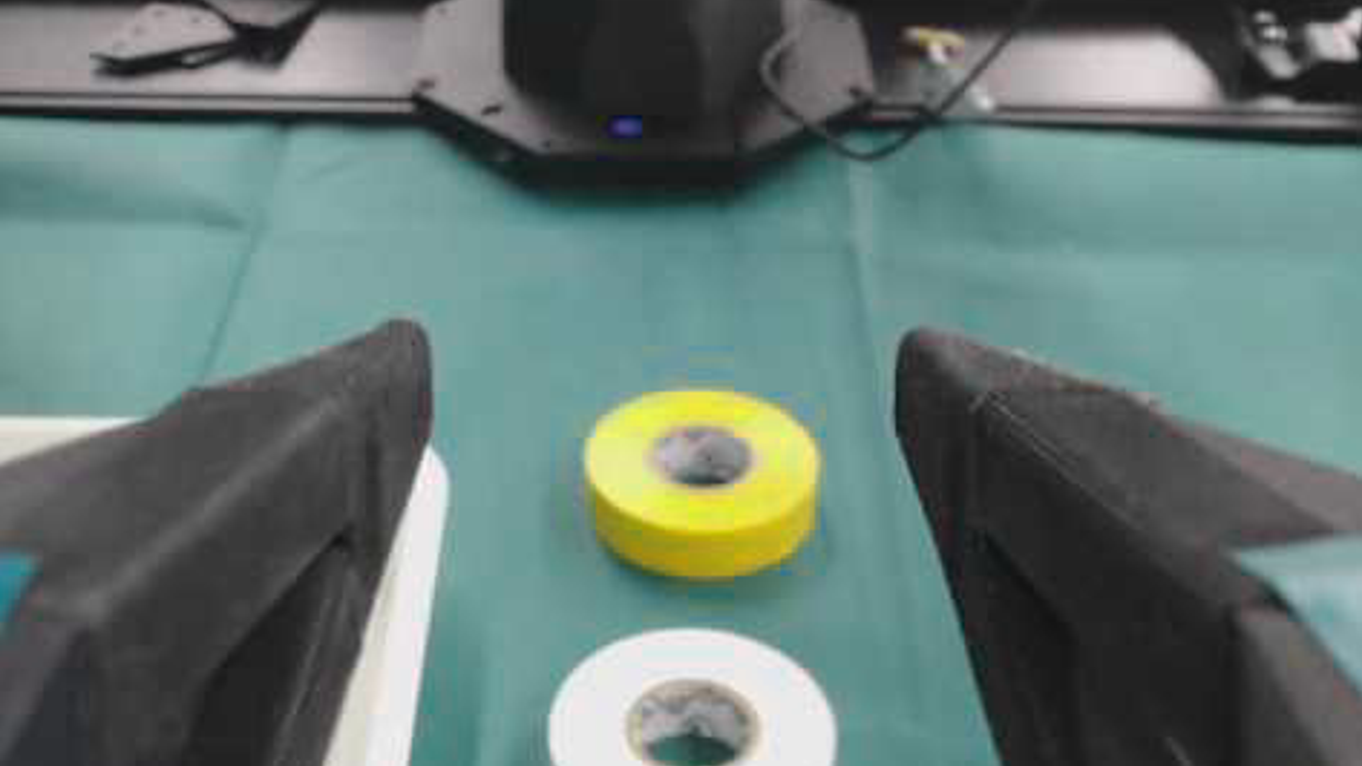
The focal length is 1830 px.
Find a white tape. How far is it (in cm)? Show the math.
Pixel: (657, 695)
Endpoints: (551, 760), (833, 760)
Size in the image = 833 - 551 = 282 px
Physical size ≈ 7.3 cm
Distance from the camera = focal length * physical size / size in the image = 1830 * 7.3 / 282 = 47.4 cm
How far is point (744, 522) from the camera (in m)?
0.55
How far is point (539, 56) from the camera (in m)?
0.80
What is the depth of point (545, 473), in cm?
60.4
